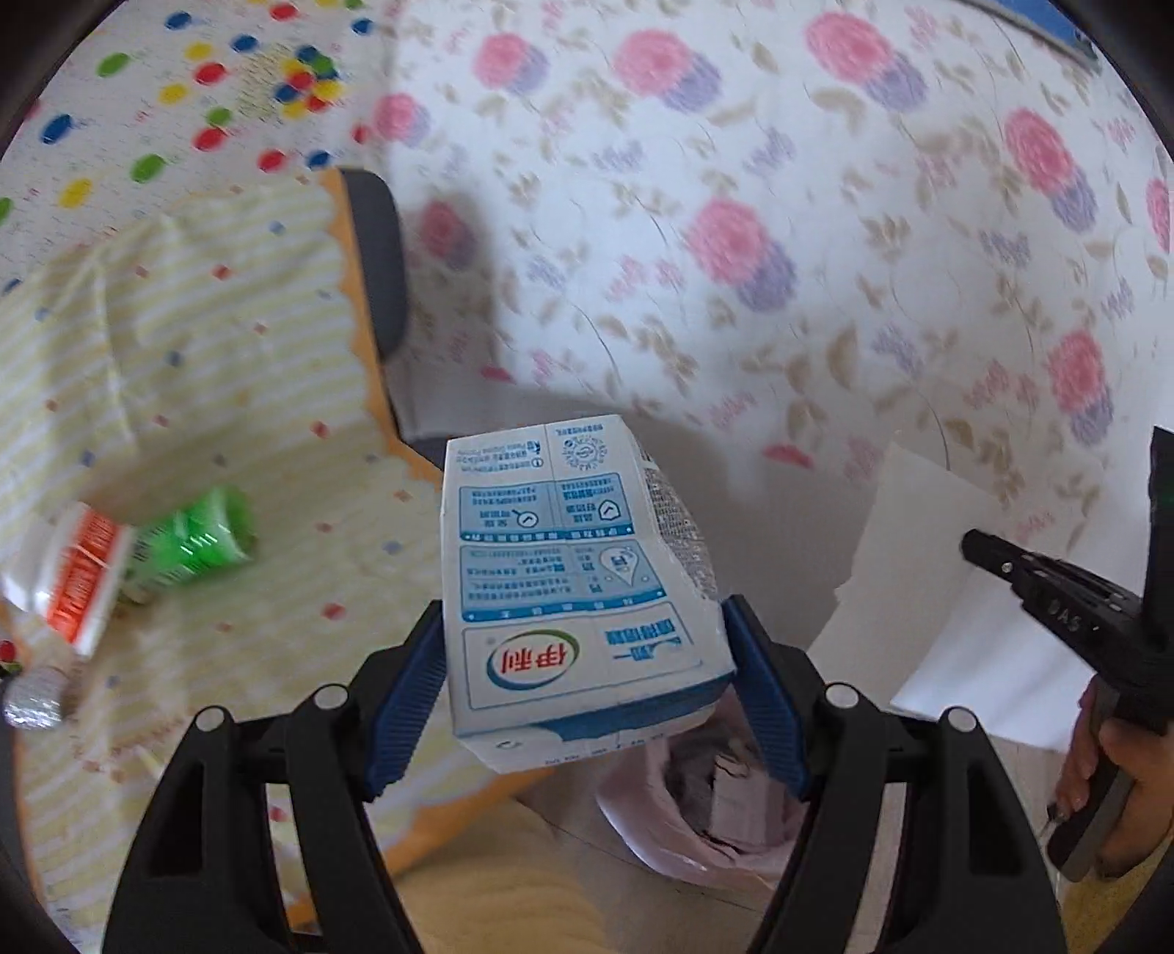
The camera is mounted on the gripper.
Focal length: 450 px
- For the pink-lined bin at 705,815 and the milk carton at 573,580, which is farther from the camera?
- The pink-lined bin
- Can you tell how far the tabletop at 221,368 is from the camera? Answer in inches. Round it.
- Around 13in
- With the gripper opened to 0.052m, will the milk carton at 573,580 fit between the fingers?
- No
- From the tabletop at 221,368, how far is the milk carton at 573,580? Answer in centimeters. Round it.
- Around 45cm
